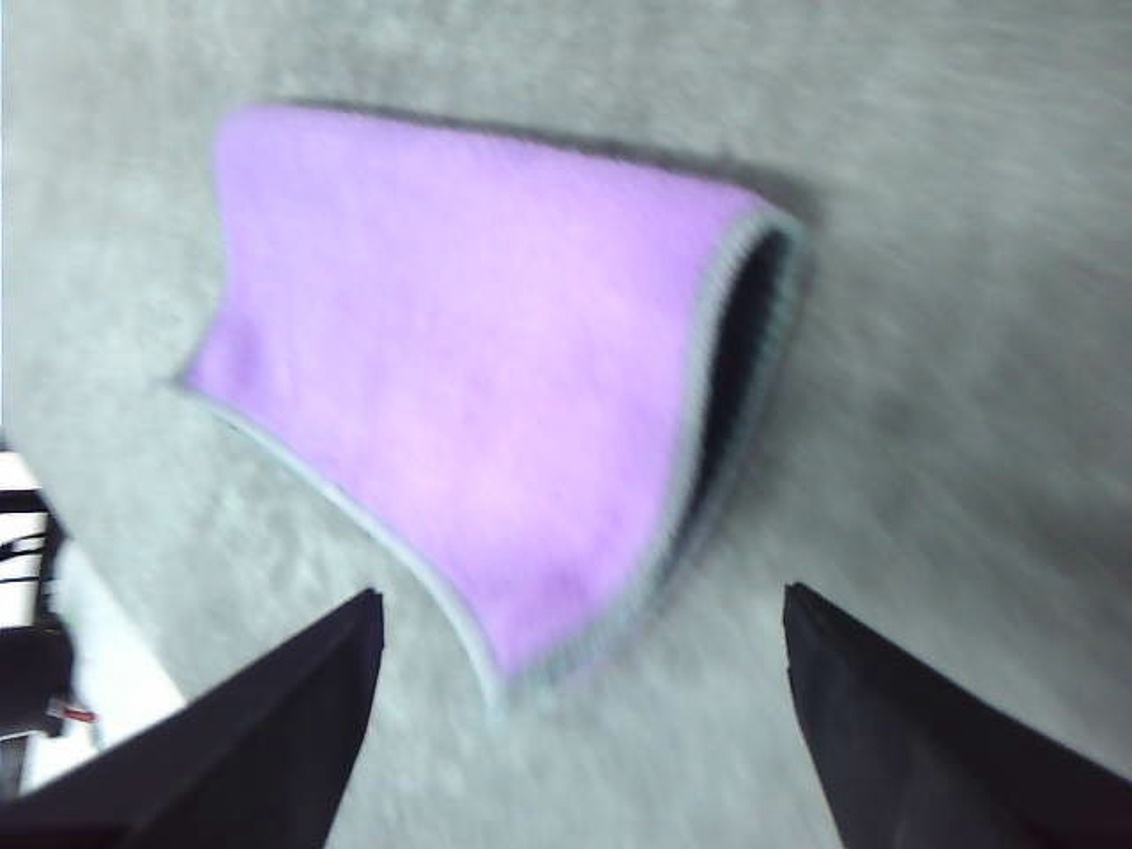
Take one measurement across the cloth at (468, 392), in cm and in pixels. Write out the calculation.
Real span ≈ 11.9 cm
Opposite edges: (428, 585), (522, 140)
Apparent span = √((522 − 428)² + (585 − 140)²) = 455 px
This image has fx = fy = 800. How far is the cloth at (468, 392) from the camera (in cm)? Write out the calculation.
Depth = focal length × real span / apparent span = 800 × 11.9 / 455 = 20.9 cm
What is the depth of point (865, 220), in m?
0.15
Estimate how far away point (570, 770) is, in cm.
19.6
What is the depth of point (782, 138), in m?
0.16
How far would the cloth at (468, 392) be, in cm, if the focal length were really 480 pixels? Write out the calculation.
Depth = focal length × real span / apparent span = 480 × 11.9 / 455 = 12.6 cm
